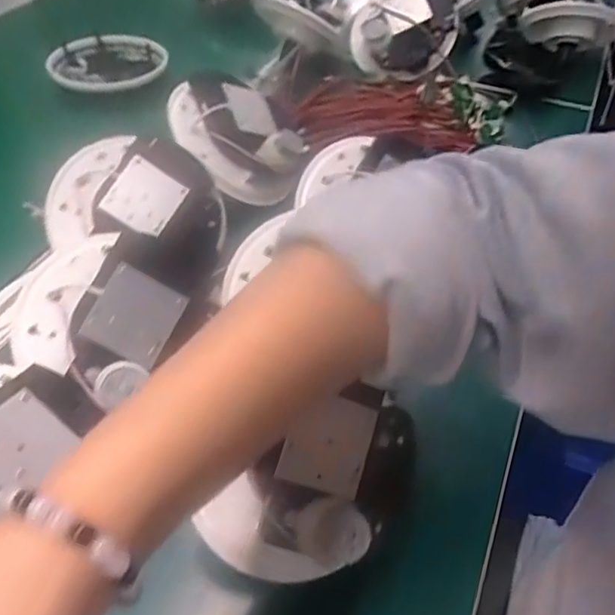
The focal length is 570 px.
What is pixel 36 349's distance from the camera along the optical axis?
0.341 meters

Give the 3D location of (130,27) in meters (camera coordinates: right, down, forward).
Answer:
(-0.342, -0.538, 1.163)

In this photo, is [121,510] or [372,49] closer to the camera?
[121,510]

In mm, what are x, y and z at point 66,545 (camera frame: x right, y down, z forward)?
(-55, 55, 128)

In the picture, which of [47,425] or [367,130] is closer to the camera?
[47,425]

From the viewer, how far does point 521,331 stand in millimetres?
230

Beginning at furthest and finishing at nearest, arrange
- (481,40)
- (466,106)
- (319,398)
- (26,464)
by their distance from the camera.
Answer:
(481,40), (466,106), (26,464), (319,398)

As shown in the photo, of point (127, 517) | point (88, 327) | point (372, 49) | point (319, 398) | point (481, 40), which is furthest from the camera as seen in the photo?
point (481, 40)

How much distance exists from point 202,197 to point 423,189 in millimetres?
245

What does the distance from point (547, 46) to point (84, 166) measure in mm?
600

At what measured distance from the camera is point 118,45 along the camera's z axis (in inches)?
28.61

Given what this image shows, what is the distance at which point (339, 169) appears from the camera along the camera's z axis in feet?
1.468

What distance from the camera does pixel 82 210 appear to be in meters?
0.423

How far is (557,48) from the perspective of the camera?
0.729m

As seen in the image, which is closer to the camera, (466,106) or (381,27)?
(466,106)

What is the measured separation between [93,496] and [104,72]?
69.1 cm

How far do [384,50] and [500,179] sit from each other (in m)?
0.510

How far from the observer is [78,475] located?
14.8 centimetres

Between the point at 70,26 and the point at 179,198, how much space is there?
2.956 feet

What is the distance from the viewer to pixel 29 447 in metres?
0.277

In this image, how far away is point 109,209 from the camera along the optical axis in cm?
41.3

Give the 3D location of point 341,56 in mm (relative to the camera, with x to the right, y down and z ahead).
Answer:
(42, -306, 729)
